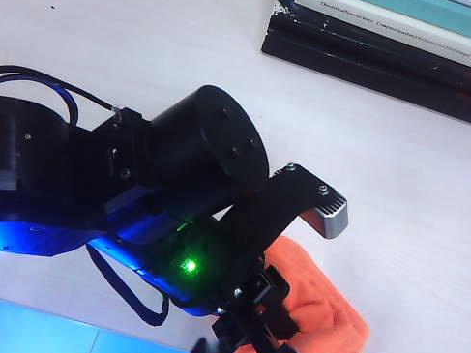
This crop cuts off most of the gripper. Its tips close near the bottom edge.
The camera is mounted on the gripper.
Looking at this frame, how far are the fingertips from the orange rag located at (325, 328)?
Answer: 26.2 cm.
